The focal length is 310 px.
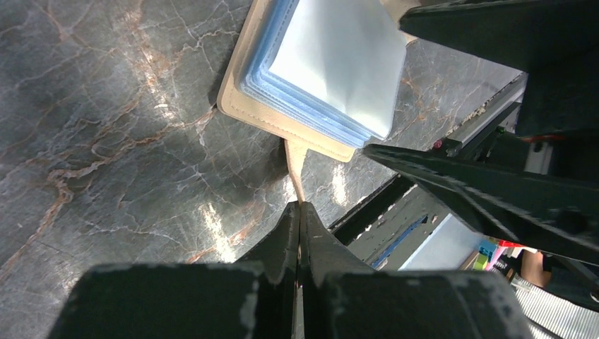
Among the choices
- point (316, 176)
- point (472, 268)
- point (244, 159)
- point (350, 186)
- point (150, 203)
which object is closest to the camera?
point (150, 203)

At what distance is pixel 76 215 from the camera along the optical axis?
0.101 metres

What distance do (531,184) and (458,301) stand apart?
0.330ft

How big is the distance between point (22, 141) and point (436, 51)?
23.7cm

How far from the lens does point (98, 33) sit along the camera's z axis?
0.284 ft

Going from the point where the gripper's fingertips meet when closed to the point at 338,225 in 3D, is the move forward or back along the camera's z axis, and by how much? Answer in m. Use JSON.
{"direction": "forward", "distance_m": 0.086}

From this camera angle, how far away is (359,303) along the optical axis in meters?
0.031

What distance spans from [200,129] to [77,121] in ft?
0.130

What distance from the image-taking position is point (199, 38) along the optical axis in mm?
106

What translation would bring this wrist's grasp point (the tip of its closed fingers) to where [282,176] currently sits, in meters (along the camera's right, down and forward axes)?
(-0.009, -0.015, 0.014)

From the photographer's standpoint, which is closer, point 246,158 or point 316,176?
point 246,158

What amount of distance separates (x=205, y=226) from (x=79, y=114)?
6.9 centimetres

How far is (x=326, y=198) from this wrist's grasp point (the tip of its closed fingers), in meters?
0.053

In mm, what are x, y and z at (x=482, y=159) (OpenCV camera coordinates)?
(225, -15, 386)

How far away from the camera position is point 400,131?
0.769 ft

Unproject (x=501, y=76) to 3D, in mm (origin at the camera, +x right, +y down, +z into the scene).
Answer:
(230, -111, 355)

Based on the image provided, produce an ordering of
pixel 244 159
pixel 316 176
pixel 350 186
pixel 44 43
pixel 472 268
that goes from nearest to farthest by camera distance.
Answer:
1. pixel 44 43
2. pixel 244 159
3. pixel 316 176
4. pixel 350 186
5. pixel 472 268

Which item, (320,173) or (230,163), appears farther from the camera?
(320,173)

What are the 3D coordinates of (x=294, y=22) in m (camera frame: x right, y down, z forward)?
(-0.004, -0.057, 0.117)

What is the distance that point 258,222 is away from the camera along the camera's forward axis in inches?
6.47

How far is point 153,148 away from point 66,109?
0.028 metres

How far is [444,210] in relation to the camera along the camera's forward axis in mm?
385

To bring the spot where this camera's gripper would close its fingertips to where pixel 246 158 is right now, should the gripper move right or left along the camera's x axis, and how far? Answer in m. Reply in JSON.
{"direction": "left", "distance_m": 0.025}

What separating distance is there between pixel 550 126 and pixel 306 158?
0.392 feet

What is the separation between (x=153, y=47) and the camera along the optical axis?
0.098 metres

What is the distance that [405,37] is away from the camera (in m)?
0.179
